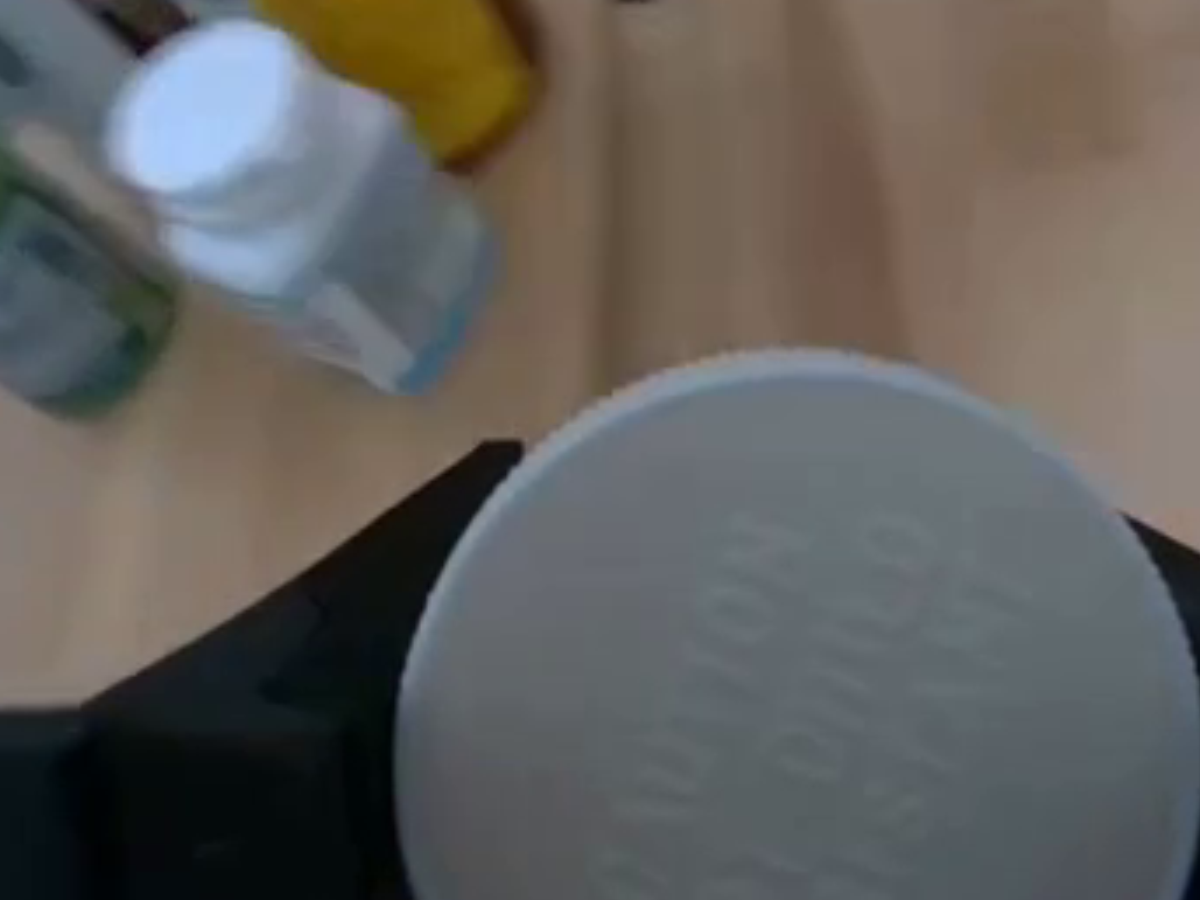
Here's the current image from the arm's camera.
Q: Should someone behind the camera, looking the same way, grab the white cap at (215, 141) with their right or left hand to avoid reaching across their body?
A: Left.
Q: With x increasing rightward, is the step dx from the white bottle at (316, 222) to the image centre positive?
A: Yes.
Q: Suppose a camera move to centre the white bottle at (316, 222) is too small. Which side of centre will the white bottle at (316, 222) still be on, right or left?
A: Left.
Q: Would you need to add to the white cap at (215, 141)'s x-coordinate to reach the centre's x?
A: Yes.
